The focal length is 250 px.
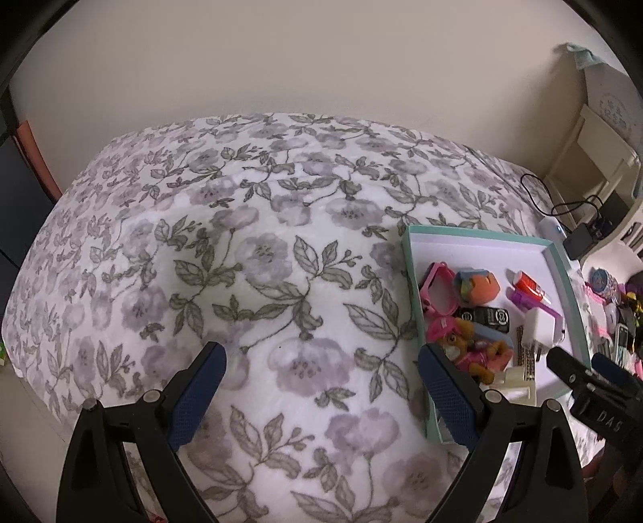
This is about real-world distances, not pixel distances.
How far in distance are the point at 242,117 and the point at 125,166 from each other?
0.301 metres

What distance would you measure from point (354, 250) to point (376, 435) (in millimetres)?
202

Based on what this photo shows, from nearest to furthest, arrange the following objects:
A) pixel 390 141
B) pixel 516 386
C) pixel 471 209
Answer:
pixel 516 386
pixel 471 209
pixel 390 141

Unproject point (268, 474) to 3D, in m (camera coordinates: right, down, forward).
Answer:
(-0.047, 0.178, 0.166)

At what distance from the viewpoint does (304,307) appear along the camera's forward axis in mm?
250

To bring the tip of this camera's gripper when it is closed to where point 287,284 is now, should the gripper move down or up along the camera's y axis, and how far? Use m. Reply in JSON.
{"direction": "up", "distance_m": 0.027}

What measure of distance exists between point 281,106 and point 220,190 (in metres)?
0.297

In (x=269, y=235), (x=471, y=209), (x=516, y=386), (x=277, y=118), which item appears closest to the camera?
(x=516, y=386)

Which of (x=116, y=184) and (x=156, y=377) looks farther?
(x=116, y=184)

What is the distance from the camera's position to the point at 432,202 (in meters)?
0.325

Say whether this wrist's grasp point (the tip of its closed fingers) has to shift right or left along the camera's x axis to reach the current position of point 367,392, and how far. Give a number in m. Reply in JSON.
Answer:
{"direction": "right", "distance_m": 0.044}

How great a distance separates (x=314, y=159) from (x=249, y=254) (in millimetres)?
200

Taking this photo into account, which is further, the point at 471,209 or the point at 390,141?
the point at 390,141

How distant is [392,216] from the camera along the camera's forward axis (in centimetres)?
31.2

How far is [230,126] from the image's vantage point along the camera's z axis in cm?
44.2

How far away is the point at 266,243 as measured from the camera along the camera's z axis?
0.287 m

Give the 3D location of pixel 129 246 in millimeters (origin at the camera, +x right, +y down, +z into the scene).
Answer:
(-283, -45, 284)

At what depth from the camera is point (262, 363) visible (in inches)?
8.67

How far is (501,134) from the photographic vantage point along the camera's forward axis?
408 millimetres

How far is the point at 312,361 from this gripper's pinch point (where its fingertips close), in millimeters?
103

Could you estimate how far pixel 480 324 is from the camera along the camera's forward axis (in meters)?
0.212

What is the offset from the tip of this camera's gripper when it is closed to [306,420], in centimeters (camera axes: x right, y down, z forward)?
(-1.2, 9.4, 6.5)

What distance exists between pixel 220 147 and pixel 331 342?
15.80 inches

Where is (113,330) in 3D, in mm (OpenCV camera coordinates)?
(-258, 67, 222)

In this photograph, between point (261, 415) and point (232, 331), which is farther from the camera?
point (232, 331)

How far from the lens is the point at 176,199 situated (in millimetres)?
315

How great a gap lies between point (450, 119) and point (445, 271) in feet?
1.381
